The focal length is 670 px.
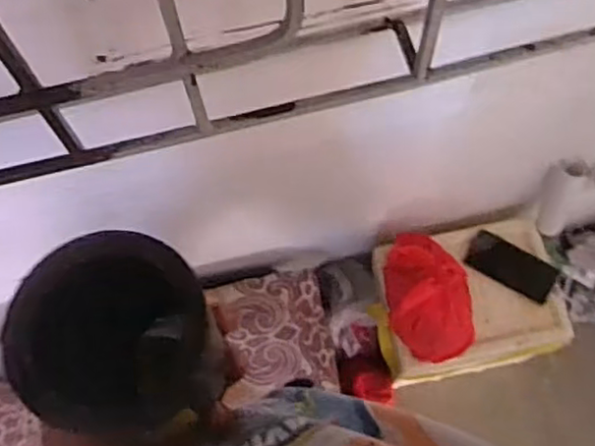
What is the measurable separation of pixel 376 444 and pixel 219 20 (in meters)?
0.42

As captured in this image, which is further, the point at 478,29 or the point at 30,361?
the point at 478,29

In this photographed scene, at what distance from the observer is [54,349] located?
0.36m

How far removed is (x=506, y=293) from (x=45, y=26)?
3.307 feet

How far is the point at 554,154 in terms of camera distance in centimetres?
123.3

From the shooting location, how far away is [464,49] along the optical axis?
797 mm

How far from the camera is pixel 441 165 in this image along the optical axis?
1.21 metres

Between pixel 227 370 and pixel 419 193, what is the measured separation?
2.763 feet

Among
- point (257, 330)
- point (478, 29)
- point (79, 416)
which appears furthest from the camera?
point (257, 330)

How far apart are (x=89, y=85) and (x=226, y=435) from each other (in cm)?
26.9

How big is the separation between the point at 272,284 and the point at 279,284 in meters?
0.01

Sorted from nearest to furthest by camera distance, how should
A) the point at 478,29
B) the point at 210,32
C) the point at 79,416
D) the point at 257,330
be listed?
1. the point at 79,416
2. the point at 210,32
3. the point at 478,29
4. the point at 257,330

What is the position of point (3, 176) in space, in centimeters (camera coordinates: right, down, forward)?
(-27.1, -4.3, 61.9)

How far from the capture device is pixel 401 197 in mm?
1248

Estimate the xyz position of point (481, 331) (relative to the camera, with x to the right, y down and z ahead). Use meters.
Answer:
(0.355, 0.209, 1.299)

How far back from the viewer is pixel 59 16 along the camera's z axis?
1.805 feet

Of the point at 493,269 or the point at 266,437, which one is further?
the point at 493,269

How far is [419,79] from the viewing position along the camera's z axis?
62.4 centimetres

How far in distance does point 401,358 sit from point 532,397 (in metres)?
0.38

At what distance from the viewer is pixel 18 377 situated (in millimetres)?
357

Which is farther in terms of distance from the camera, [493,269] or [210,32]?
[493,269]

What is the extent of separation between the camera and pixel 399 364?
131.2cm

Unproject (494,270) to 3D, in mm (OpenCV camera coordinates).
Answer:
(383, 93, 1307)
